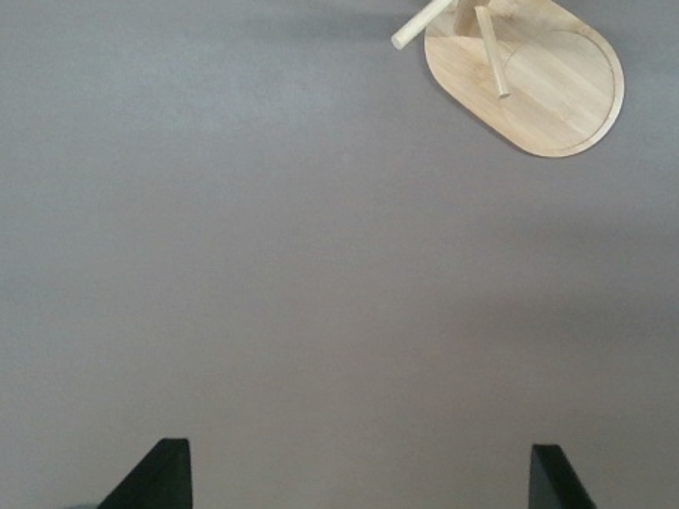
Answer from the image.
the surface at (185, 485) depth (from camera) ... 154 millimeters.
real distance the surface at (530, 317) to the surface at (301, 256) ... 265 millimeters.
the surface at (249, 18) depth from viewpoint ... 605 millimeters.
